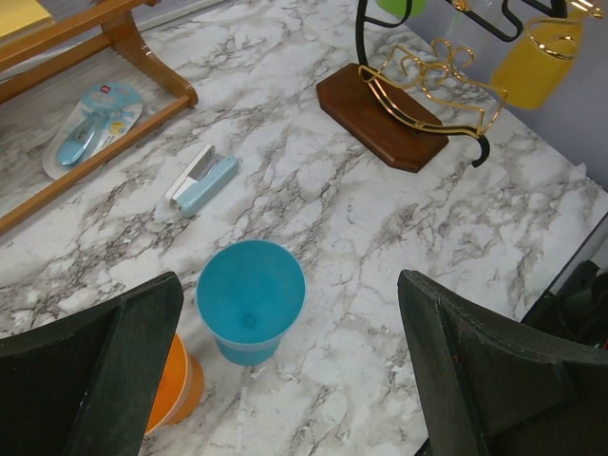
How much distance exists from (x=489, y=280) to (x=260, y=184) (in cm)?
34.0

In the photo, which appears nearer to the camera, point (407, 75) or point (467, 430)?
point (467, 430)

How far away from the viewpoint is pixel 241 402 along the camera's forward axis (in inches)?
15.51

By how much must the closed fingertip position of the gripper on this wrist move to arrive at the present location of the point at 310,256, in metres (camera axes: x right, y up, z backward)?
(0.011, -0.012, -0.330)

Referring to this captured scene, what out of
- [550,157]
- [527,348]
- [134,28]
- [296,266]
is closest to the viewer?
[527,348]

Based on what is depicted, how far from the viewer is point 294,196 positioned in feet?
1.686

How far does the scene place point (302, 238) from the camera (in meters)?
0.488

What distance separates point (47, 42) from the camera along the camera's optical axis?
36.1 centimetres

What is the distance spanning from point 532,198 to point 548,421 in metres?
0.616

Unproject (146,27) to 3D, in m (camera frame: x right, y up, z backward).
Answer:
(-0.265, 0.340, -0.609)

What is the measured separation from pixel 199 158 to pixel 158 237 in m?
0.115

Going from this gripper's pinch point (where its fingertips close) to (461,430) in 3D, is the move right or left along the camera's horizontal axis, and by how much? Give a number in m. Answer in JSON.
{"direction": "right", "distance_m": 0.046}

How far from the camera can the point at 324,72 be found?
24.71 inches

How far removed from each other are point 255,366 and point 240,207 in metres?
0.201

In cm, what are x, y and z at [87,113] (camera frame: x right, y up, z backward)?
(-29.8, 16.2, -50.0)

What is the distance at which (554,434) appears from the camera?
0.062 metres

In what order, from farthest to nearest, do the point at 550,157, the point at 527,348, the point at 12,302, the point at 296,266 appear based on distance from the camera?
the point at 550,157, the point at 12,302, the point at 296,266, the point at 527,348

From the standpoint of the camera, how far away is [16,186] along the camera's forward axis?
1.491ft

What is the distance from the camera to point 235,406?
392 mm

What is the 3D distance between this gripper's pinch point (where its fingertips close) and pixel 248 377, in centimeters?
29.8

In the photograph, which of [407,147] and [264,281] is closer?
[264,281]

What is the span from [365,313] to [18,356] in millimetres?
417

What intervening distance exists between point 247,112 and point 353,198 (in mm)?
209

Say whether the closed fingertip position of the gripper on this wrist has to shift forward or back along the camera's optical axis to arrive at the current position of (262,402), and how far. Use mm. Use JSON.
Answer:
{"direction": "forward", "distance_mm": 248}

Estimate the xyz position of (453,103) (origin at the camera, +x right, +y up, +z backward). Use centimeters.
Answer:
(24.6, 21.9, -62.3)

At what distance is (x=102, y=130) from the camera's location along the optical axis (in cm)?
49.3

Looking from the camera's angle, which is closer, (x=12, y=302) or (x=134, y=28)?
(x=12, y=302)
